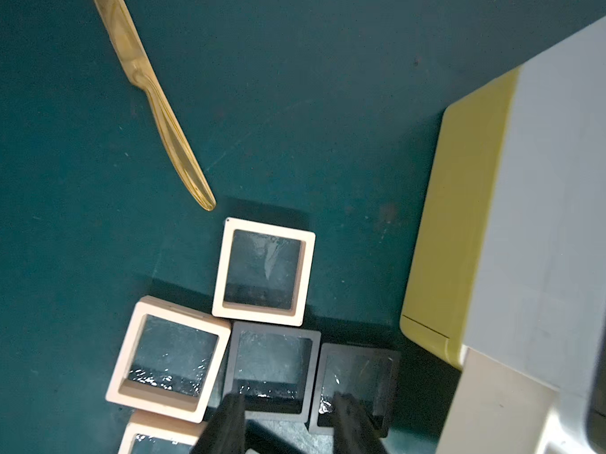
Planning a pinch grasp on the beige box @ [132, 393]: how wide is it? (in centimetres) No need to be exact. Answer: It measures about 7cm.
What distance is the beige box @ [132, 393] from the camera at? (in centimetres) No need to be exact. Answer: Estimated at 22cm.
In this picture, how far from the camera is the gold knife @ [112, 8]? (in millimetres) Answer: Somewhere near 209mm.
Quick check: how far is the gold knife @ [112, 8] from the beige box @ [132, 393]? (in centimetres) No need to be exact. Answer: 26cm
